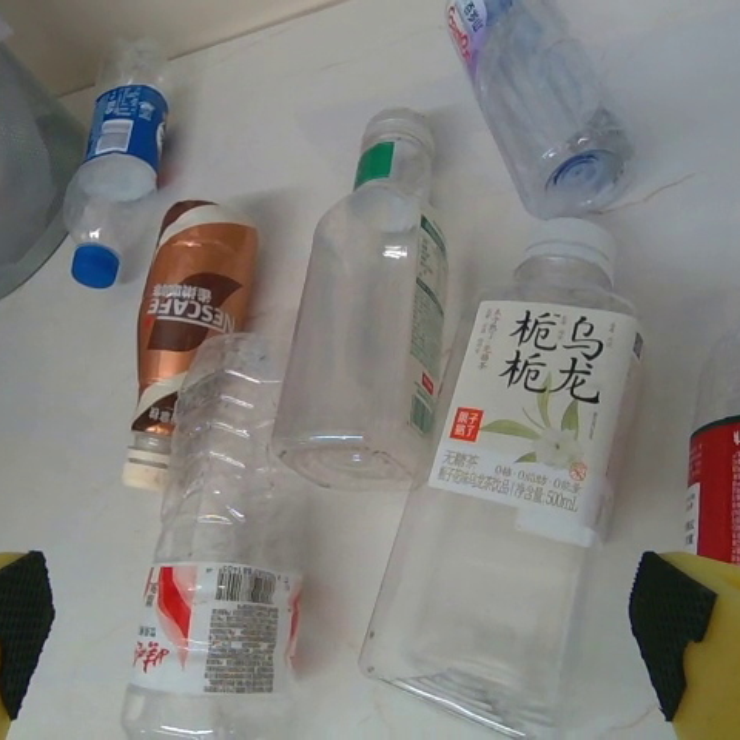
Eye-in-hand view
From the camera's view, which side of the gripper, left or right, is the same side the brown bottle at column 185, row 324 is on? left
Viewing this photo upside down, on which side of the white-label bottle at column 537, row 449 does the brown bottle at column 185, row 324 appear: left or right? right
Which side of the frame should the arm head for if it wants to avoid the white-label bottle at column 537, row 449: right or left? left
A laser rangefinder at the camera fires one pulse that strikes both the brown bottle at column 185, row 324 and the white-label bottle at column 537, row 449. Does the reflection off the brown bottle at column 185, row 324 come back earlier? no
In pixel coordinates where y counts downward from the top row, which of the brown bottle at column 185, row 324 or the white-label bottle at column 537, row 449 has the larger y value? the white-label bottle
If you rotated this photo by 180 degrees, would the white-label bottle at column 537, row 449 be the higher of the two, compared with the brown bottle at column 185, row 324? yes
